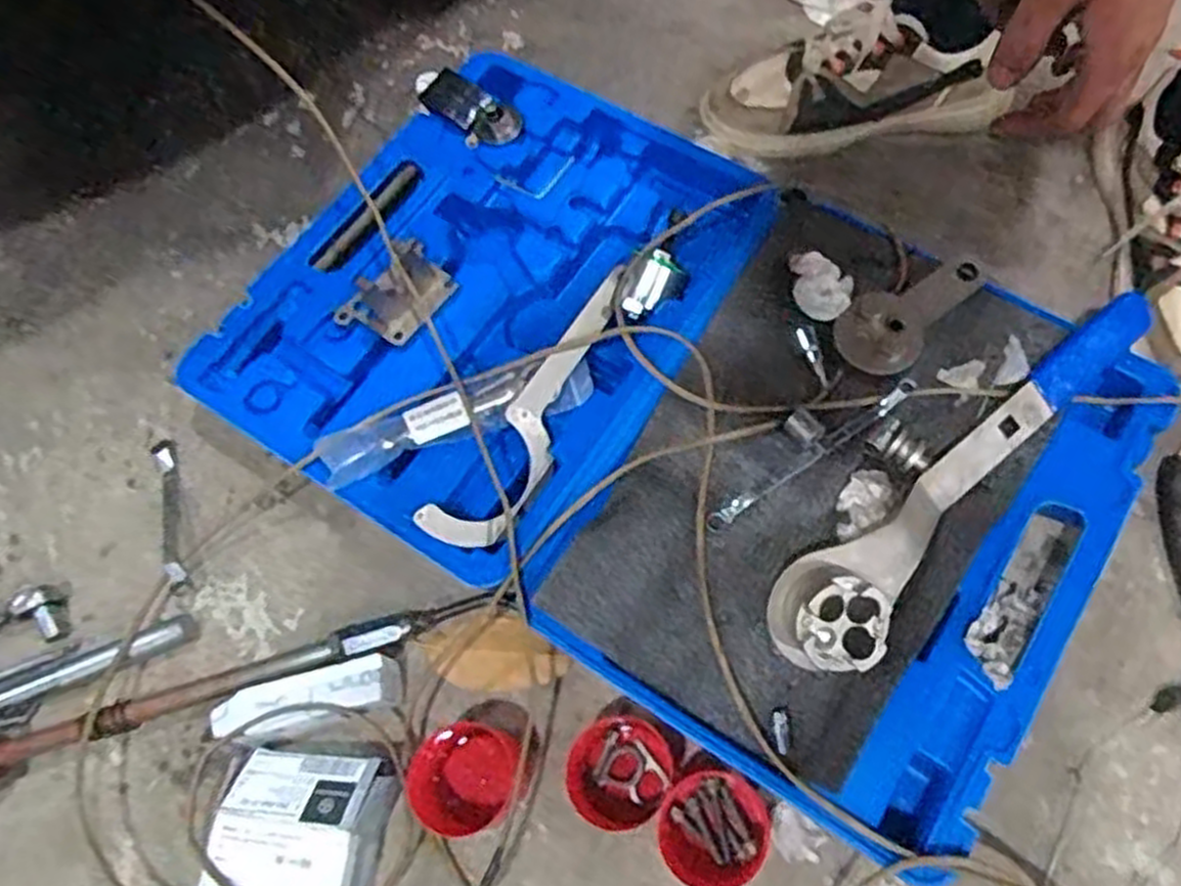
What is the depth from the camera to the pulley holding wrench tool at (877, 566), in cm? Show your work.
Edges: (1114, 302), (813, 671)
Physical span across the view ≈ 31.6 cm
Apparent span = √((1114 − 813)² + (671 − 302)²) = 476 px
Focal length ≈ 810 px
Distance from the camera = focal length × physical span ÷ apparent span = 810 × 31.6 ÷ 476 = 53.8 cm
